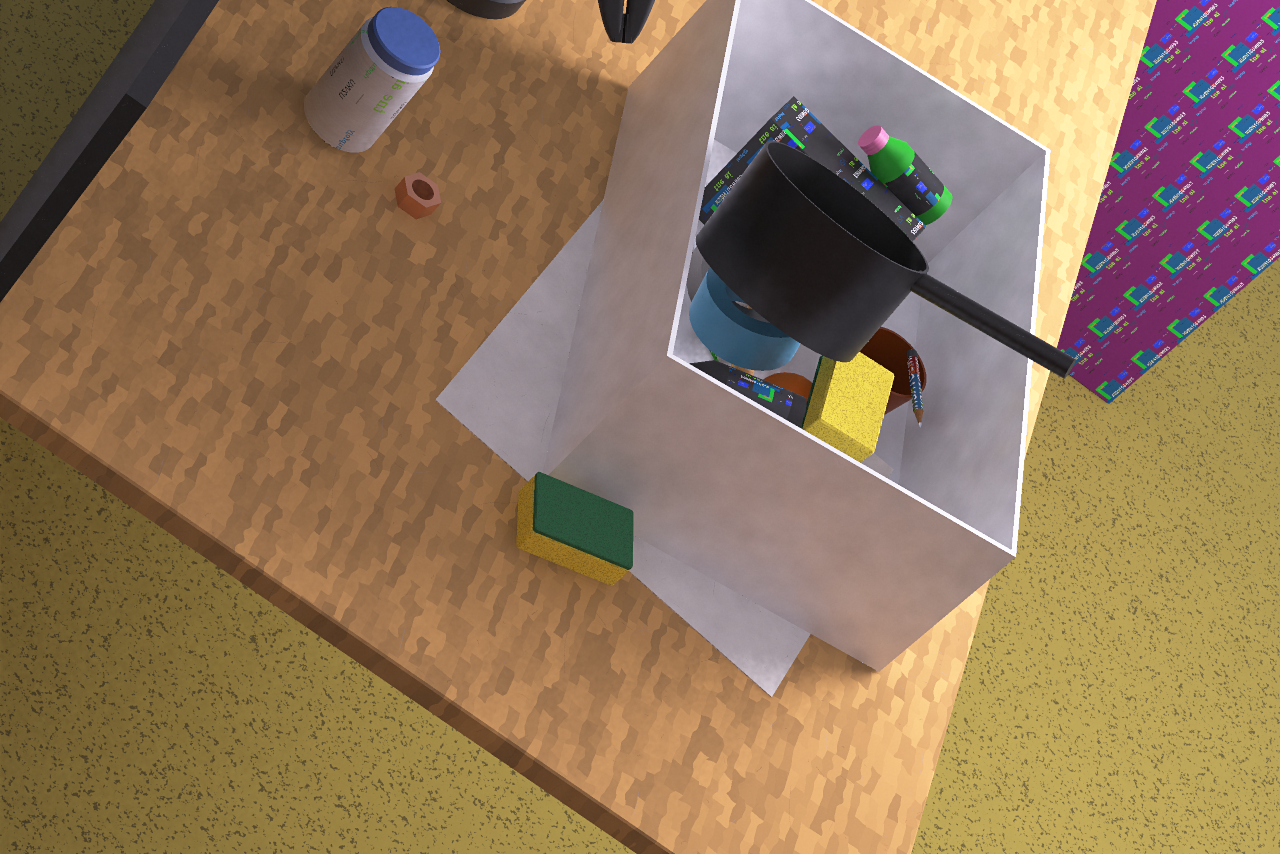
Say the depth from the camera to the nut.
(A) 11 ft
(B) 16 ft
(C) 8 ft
A
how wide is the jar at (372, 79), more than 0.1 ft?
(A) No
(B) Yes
B
